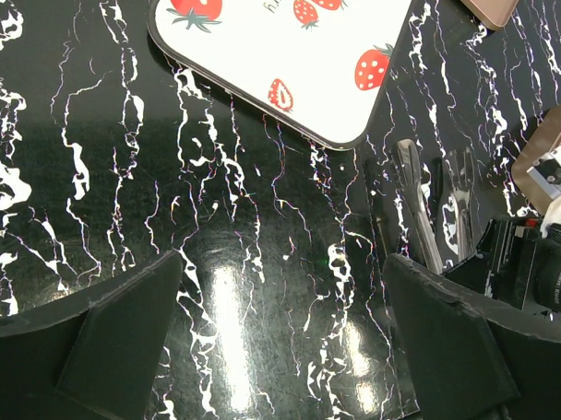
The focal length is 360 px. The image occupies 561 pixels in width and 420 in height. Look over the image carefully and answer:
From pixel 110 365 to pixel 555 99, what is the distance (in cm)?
73.0

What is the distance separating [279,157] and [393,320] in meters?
0.228

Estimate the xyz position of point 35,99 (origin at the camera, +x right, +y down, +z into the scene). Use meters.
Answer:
(-0.221, -0.100, 0.328)

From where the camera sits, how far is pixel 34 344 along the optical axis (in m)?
0.065

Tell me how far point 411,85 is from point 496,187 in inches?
7.46

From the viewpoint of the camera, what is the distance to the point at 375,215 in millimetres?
426

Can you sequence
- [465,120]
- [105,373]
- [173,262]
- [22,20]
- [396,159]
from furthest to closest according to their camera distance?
1. [465,120]
2. [396,159]
3. [22,20]
4. [173,262]
5. [105,373]

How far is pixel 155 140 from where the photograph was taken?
357mm

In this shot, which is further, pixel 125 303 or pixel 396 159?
pixel 396 159

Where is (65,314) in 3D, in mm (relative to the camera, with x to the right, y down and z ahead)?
(-49, 24, 81)

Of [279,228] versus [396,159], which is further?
[396,159]

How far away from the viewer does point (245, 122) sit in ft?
1.286

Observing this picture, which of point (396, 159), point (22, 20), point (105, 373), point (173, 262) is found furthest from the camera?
point (396, 159)

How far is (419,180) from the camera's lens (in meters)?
0.445

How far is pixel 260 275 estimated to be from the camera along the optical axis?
0.368m

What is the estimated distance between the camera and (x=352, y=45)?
454mm

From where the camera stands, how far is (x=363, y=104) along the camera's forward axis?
43.6 centimetres

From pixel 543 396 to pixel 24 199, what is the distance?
14.49 inches

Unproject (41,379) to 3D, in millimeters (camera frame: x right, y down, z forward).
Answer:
(-45, 32, 67)

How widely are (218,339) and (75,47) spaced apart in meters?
0.312

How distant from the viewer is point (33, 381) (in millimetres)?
64

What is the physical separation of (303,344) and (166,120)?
26.8 centimetres

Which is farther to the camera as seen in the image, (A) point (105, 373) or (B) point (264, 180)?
(B) point (264, 180)
